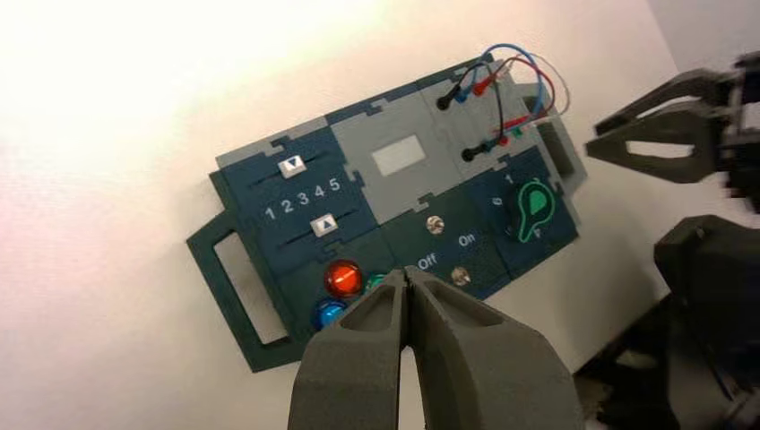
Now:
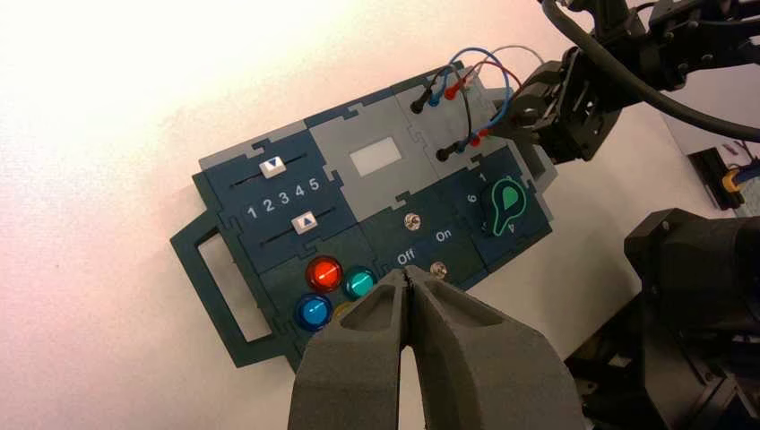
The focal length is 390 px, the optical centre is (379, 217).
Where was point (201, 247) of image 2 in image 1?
[217, 248]
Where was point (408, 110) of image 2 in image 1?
[434, 107]
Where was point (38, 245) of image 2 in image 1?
[55, 238]
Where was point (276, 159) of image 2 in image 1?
[296, 159]
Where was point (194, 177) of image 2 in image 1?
[211, 176]
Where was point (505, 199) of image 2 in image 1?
[533, 203]
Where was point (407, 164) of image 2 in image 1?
[431, 164]
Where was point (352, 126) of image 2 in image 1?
[375, 123]
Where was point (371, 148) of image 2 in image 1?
[394, 146]
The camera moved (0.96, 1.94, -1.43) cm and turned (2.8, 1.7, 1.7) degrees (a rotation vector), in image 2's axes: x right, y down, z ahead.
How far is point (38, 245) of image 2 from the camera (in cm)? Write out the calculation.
Match in image 1: (55, 238)
Lens distortion: small
Corrected for the turn = (55, 238) rotated by (-2.8, -1.7, -1.7) degrees = (34, 268)
Disparity in y = 268 - 245 = 23 px
Pixels from centre = 268 - 217 = 51 px
Depth = (focal length × move down - pixels from centre × move ahead) / disparity = (390 × 1.94 - 51 × (-1.43)) / 23 = (756.6 - (-72.93)) / 23 = 829.53 / 23 = 36.1 cm
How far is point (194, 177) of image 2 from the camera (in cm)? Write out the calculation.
Match in image 1: (211, 176)
Lens distortion: small
Corrected for the turn = (211, 176) rotated by (-2.8, -1.7, -1.7) degrees = (197, 200)
Disparity in y = 200 - 177 = 23 px
Pixels from centre = 200 - 217 = -17 px
Depth = (focal length × move down - pixels from centre × move ahead) / disparity = (390 × 1.94 - (-17) × (-1.43)) / 23 = (756.6 - 24.31) / 23 = 732.29 / 23 = 31.8 cm
